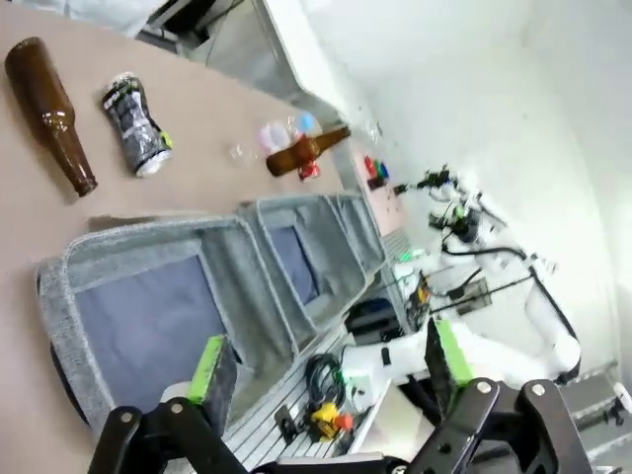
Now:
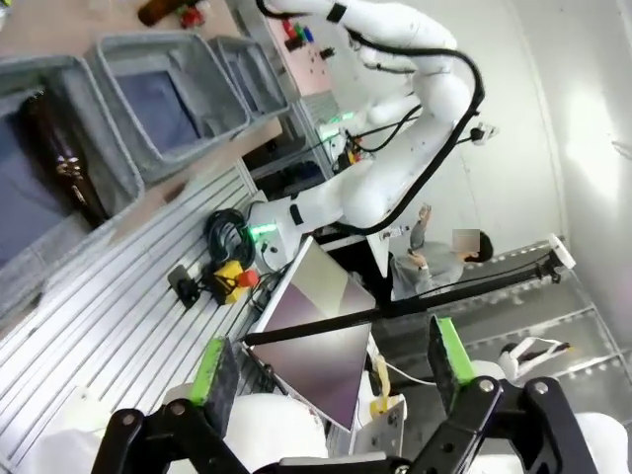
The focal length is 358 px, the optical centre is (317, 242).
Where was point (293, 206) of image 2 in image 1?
[384, 350]
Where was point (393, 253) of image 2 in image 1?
hidden
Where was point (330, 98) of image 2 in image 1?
[402, 234]
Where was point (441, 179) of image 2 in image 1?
[502, 313]
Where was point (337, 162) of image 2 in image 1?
[409, 300]
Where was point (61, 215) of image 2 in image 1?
hidden
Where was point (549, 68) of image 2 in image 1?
[605, 195]
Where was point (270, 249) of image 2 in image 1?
[358, 392]
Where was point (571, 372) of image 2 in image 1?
out of view
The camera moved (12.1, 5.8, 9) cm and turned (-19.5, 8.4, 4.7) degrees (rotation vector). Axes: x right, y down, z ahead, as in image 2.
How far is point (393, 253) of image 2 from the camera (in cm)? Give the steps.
Match in image 1: hidden, so can't triangulate
Estimated depth ≈ 275.4 cm
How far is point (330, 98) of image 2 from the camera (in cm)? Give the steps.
Match in image 1: (402, 234)
Lens distortion: too large to triangulate
Estimated depth ≈ 248.6 cm
